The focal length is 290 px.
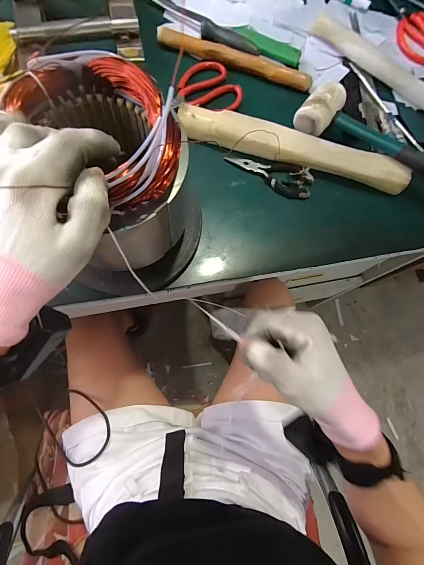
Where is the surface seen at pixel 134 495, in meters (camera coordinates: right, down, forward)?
(-0.103, 0.282, 0.356)

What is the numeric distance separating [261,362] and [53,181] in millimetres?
184

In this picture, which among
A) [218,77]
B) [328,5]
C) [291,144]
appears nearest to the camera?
[291,144]

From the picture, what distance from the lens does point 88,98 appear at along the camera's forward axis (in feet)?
0.875

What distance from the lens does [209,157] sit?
41.8 cm

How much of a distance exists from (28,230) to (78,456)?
444 mm

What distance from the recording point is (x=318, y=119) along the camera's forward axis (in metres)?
0.410

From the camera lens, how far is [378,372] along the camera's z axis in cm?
112.3

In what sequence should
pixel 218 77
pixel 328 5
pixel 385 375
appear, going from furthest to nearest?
pixel 385 375 > pixel 328 5 > pixel 218 77

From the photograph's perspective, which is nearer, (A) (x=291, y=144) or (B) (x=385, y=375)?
(A) (x=291, y=144)

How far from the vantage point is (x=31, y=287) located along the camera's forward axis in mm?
180

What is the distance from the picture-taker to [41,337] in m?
0.239

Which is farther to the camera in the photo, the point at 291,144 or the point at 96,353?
the point at 96,353

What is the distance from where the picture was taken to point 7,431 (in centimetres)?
64.7

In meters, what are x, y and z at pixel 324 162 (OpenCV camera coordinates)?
(0.154, -0.163, 0.412)

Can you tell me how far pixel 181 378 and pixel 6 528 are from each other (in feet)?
2.190

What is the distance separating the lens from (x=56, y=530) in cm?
46.0

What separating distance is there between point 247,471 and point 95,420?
0.841 feet

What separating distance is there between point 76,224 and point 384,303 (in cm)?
127.4

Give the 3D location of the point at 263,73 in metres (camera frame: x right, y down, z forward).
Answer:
(0.078, -0.318, 0.463)

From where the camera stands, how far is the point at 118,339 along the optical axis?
0.572 metres

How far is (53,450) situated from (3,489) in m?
0.251

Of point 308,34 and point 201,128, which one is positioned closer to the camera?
point 201,128
